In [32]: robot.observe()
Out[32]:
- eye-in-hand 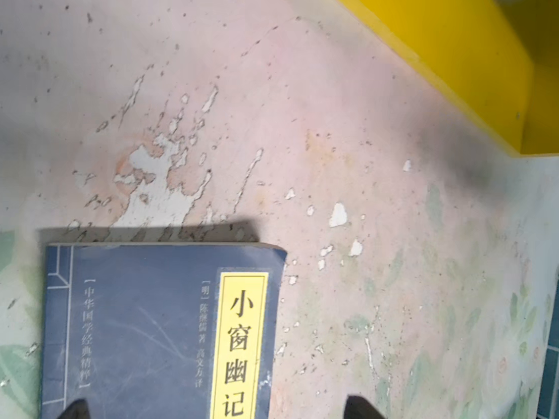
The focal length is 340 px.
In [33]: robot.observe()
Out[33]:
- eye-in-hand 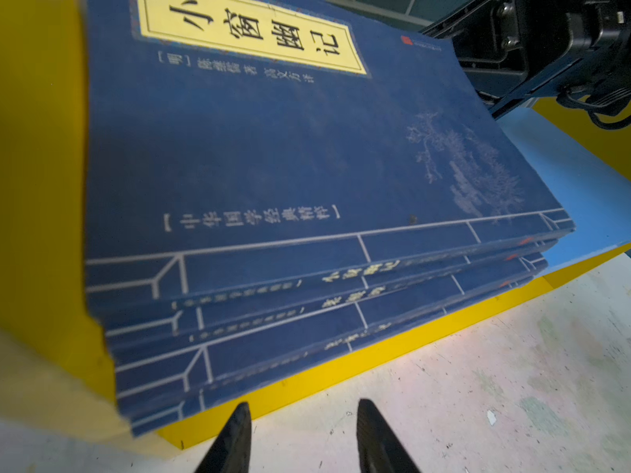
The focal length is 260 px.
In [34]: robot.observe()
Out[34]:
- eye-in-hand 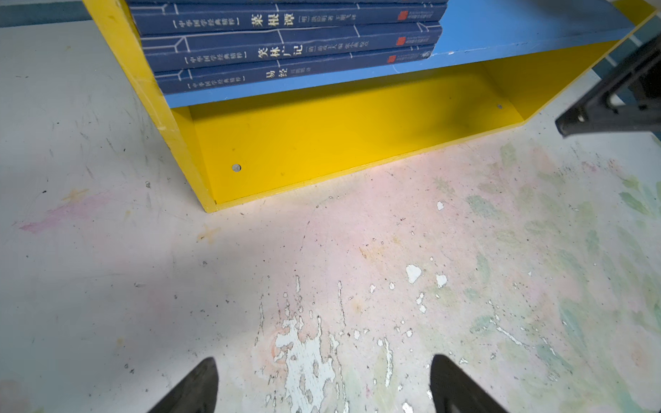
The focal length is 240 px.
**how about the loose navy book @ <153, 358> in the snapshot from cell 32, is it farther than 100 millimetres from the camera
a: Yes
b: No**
a

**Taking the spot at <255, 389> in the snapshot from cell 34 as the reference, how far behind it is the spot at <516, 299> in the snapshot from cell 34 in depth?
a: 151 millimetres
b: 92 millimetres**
b

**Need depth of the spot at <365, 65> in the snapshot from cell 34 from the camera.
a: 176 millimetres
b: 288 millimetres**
a

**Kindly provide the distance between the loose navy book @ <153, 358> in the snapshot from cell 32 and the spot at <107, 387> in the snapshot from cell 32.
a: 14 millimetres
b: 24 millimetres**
b

